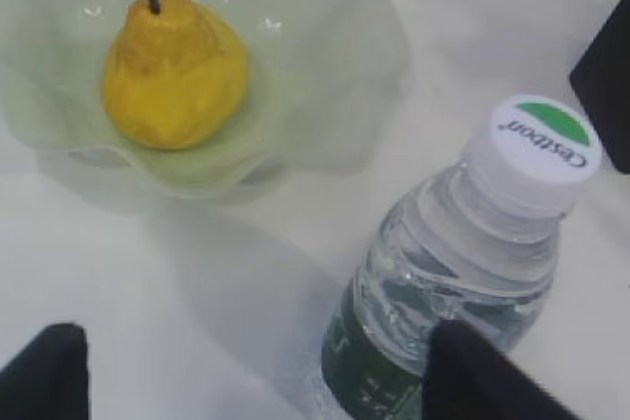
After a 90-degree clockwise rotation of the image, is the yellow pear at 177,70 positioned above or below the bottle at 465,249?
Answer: above
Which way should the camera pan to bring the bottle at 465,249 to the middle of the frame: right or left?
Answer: right
